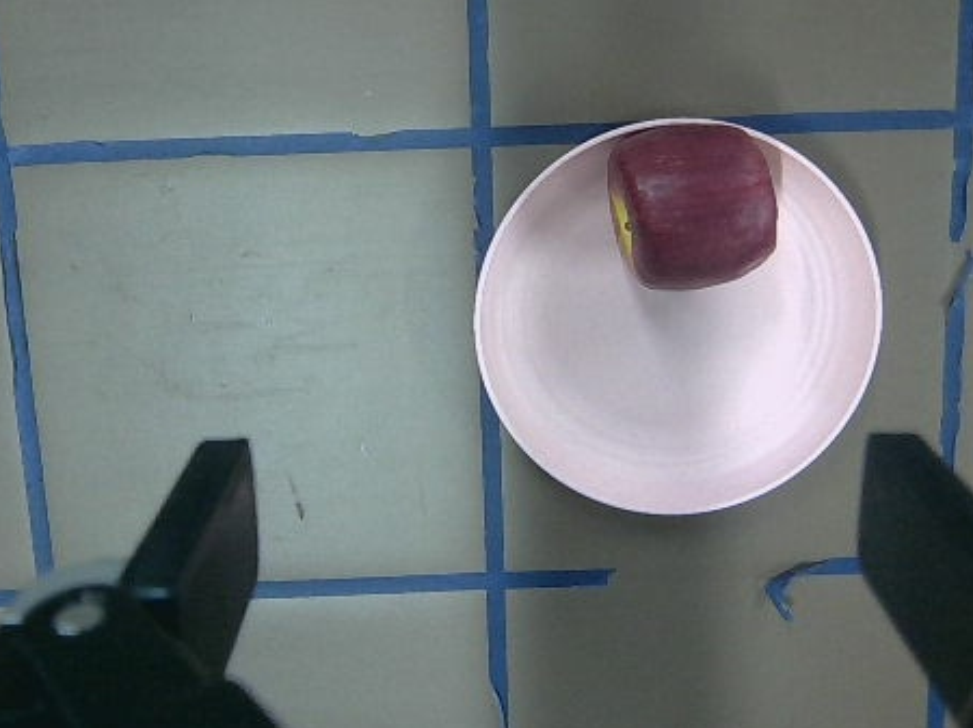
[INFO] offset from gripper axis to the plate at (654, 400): Right 6.9cm / down 12.9cm
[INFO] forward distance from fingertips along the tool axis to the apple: 27.5cm
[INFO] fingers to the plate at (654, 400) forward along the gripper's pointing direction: 34.6cm
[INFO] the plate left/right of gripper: Right
